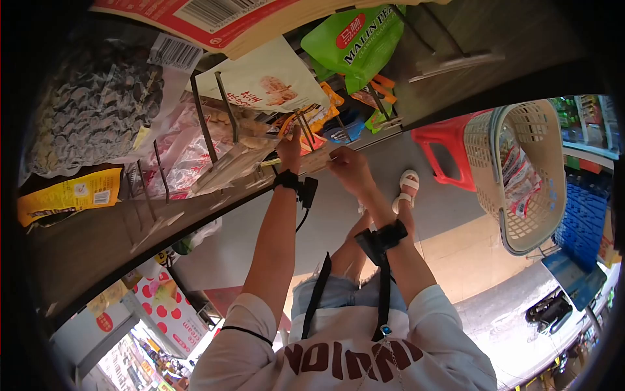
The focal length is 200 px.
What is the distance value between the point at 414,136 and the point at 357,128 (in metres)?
0.408

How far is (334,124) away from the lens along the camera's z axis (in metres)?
0.687

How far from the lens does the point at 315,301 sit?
449 mm

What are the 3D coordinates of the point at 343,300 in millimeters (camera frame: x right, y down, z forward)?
(49, 226, 436)

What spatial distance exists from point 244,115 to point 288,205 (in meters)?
0.221

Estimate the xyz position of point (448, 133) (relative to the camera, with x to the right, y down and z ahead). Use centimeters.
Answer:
(44.3, -25.1, 57.7)

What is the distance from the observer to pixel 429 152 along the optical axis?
0.825 meters

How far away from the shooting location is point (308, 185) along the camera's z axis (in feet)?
1.422

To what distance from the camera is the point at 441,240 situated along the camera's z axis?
1305mm

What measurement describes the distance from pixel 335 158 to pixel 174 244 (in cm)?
49.7

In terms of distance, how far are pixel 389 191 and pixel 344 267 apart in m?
0.589

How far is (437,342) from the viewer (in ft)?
0.625

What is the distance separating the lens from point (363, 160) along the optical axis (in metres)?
0.352

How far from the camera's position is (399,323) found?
0.359m

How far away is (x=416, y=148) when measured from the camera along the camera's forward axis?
103.3 cm

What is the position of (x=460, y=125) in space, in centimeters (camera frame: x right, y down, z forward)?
(45.1, -26.0, 50.7)
